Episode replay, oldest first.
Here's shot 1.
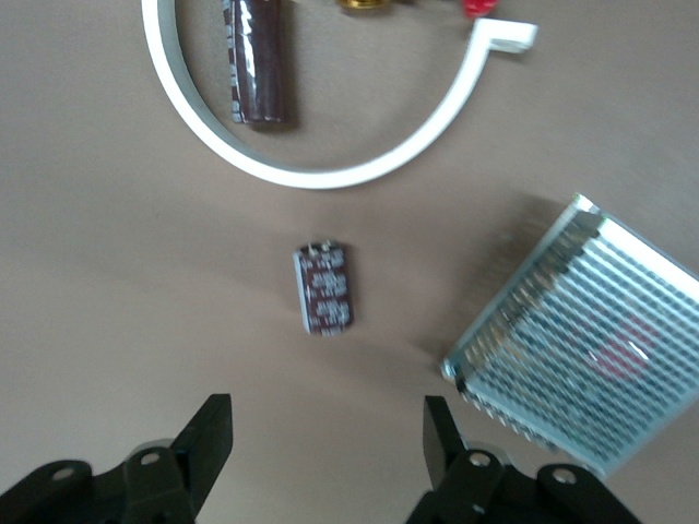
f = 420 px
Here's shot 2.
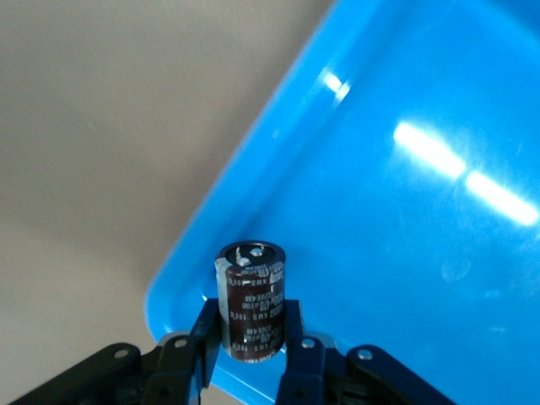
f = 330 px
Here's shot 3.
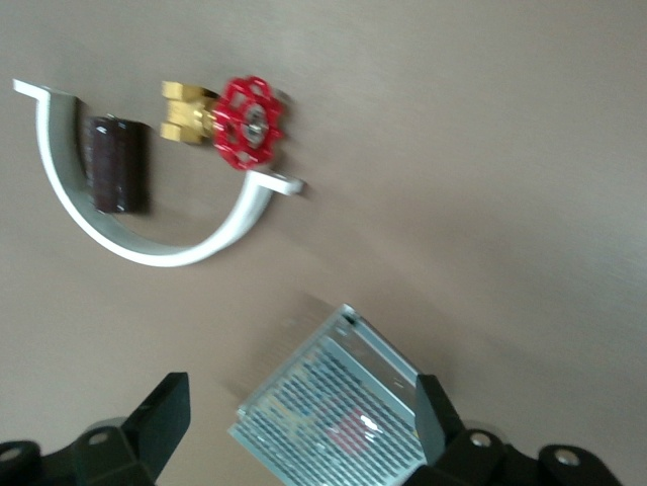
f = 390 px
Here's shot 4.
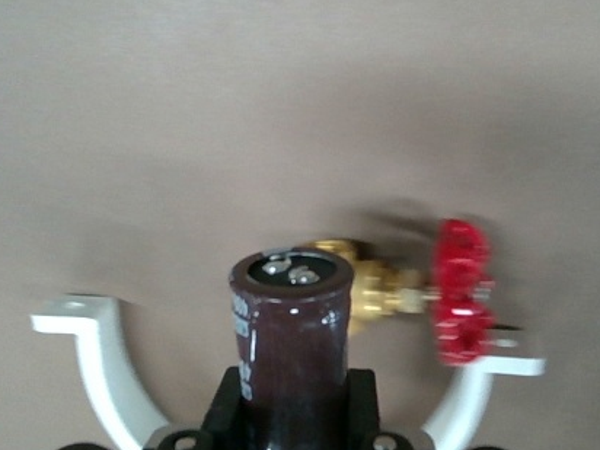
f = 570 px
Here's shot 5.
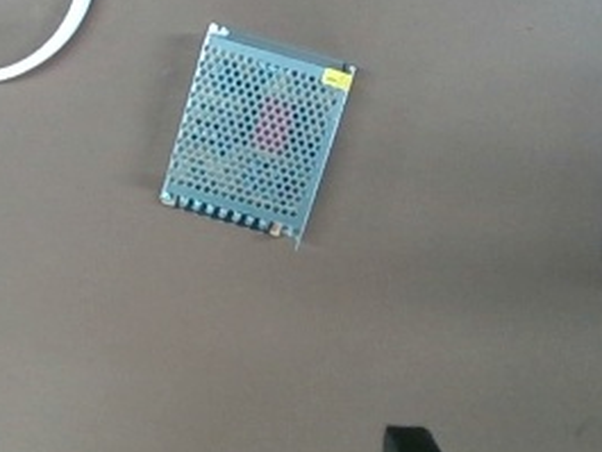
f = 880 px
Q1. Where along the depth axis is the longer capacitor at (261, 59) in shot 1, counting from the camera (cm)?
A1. 19.7 cm, roughly.

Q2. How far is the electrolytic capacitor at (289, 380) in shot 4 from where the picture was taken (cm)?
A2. Approximately 13.5 cm.

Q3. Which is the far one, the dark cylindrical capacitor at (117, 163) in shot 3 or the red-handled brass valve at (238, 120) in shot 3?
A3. The dark cylindrical capacitor is further.

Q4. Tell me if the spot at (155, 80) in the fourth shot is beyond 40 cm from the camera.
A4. Nope.

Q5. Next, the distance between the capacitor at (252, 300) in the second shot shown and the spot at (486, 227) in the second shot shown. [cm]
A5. roughly 13.1 cm

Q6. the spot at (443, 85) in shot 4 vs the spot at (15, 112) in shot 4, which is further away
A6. The spot at (15, 112) in shot 4 is deeper.

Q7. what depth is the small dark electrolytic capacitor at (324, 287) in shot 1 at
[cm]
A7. The small dark electrolytic capacitor at (324, 287) in shot 1 sits about 23.3 cm away.

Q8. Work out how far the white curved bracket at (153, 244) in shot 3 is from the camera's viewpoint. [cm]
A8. Roughly 28.5 cm from the viewpoint.

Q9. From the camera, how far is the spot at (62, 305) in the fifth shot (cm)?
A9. Looks like 63.6 cm.

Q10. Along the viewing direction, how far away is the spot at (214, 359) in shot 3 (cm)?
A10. It's about 30.3 cm away.

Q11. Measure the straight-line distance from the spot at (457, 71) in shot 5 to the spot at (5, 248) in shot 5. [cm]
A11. It comes to 34.4 cm.

